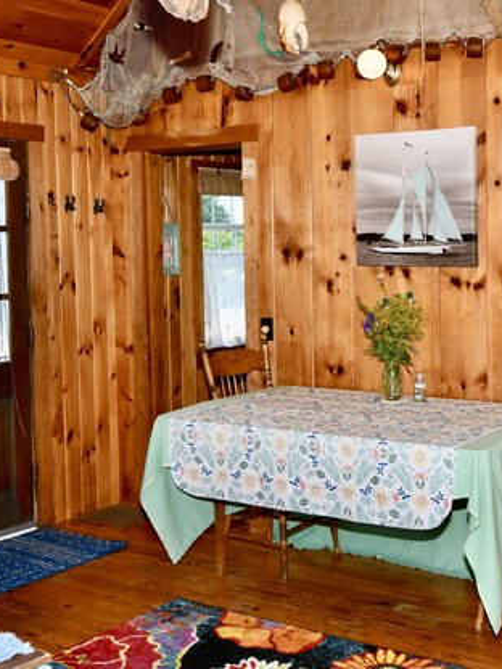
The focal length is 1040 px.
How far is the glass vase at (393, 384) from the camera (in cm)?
461.7
